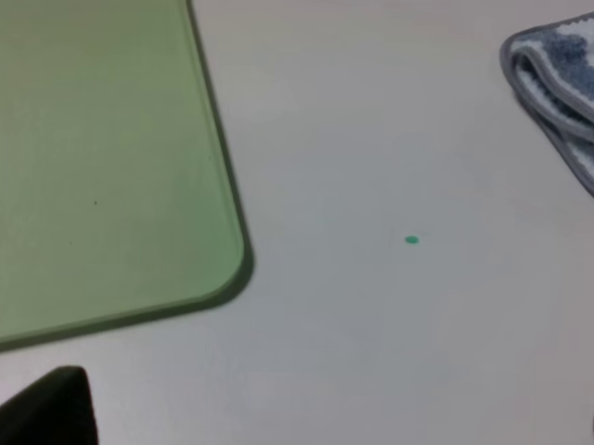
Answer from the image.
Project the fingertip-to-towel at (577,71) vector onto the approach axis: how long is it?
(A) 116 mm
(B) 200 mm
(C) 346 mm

C

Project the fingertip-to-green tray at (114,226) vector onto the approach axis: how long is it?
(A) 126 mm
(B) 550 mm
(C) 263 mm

C

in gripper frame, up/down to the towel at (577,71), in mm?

Up 19 mm

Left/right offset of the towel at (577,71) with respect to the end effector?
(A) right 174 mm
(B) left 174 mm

A

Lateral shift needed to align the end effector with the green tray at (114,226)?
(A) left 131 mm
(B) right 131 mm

A

